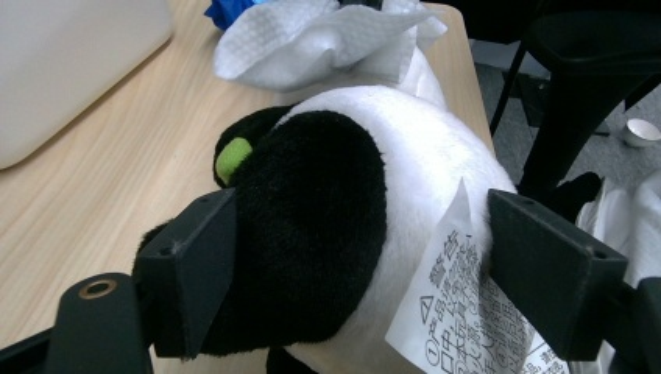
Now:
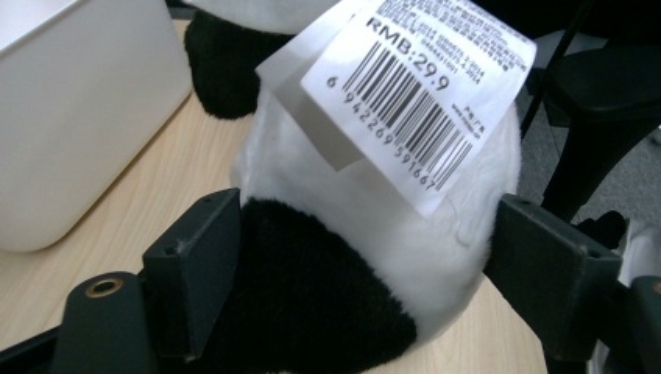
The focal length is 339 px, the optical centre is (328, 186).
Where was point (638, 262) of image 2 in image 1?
[613, 214]
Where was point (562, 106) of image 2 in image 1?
[540, 61]
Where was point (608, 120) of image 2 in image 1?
[585, 75]
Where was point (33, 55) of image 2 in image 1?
out of view
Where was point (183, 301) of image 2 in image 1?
on the gripper
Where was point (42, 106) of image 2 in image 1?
[2, 0]
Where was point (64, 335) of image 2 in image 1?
on the gripper
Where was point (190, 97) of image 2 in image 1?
[171, 42]
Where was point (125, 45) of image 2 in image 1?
out of view
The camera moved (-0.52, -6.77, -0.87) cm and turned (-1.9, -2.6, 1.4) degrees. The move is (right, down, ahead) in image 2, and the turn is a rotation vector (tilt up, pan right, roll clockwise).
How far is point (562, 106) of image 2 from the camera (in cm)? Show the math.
Same point in image 1: (540, 61)
Lens distortion: small
With the camera's turn undone = (540, 61) rotated by (1.9, 2.6, -1.4) degrees = (562, 38)
Parallax in y = 38 - 106 = -68 px
Pixels from centre = 38 - 186 = -148 px
Depth = (focal length × move down - pixels from centre × move ahead) / parallax = (339 × (-6.77) - (-148) × (-0.87)) / (-68) = (-2295.03 - 128.76) / (-68) = -2423.79 / (-68) = 35.6 cm
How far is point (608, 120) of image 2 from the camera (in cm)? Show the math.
Same point in image 1: (585, 75)
Lens distortion: small
With the camera's turn undone = (585, 75) rotated by (1.9, 2.6, -1.4) degrees = (610, 51)
Parallax in y = 51 - 120 = -69 px
Pixels from centre = 51 - 186 = -135 px
Depth = (focal length × move down - pixels from centre × move ahead) / parallax = (339 × (-6.77) - (-135) × (-0.87)) / (-69) = (-2295.03 - 117.45) / (-69) = -2412.48 / (-69) = 35.0 cm
